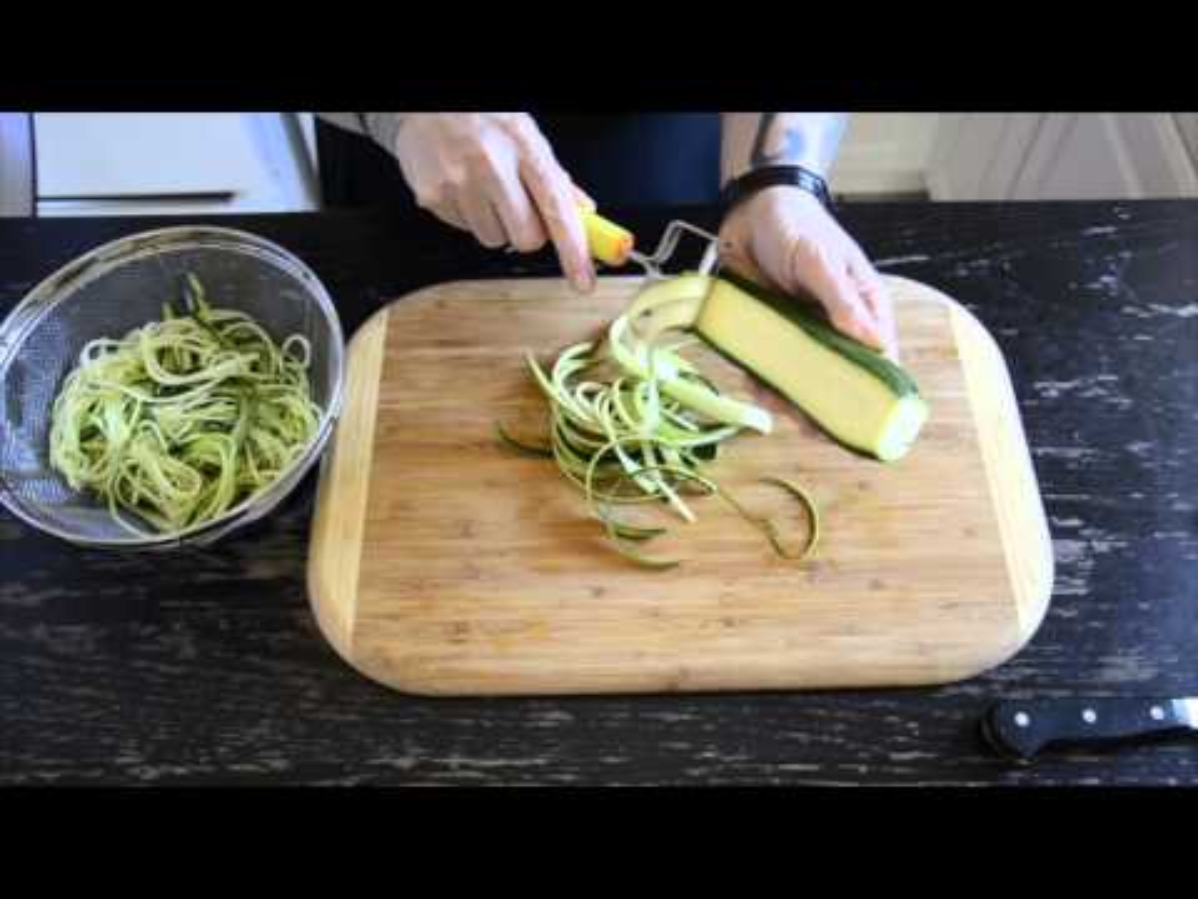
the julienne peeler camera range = 39.3 in
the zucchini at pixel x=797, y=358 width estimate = 1.9 in
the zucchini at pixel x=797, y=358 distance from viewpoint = 38.9 in
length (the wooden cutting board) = 16.2 in
